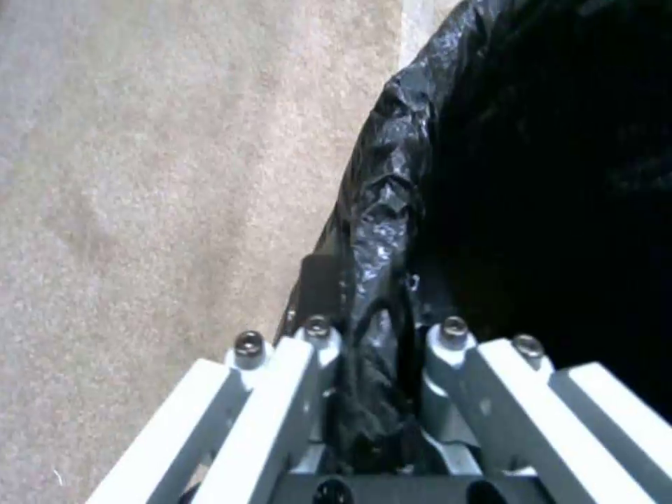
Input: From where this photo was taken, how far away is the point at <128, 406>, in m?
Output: about 0.319 m
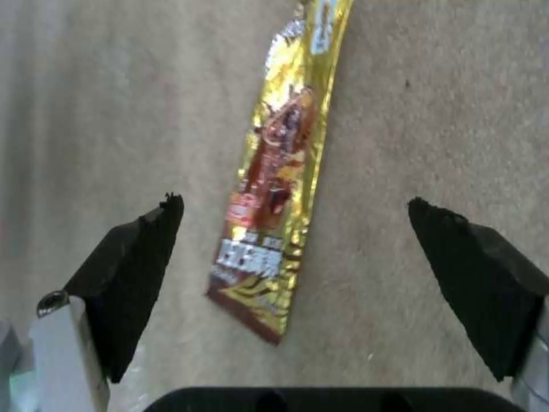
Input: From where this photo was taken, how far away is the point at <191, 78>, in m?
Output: about 0.271 m
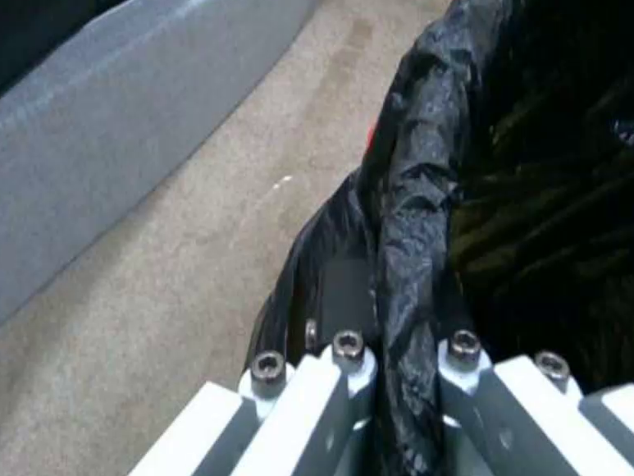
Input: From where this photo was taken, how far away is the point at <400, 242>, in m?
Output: about 0.102 m
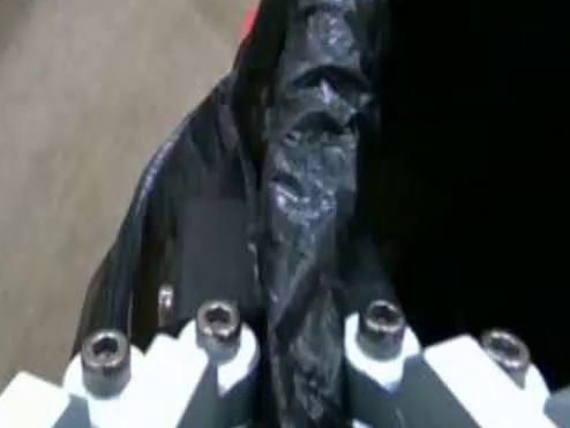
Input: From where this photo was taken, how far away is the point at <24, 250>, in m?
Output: about 0.526 m
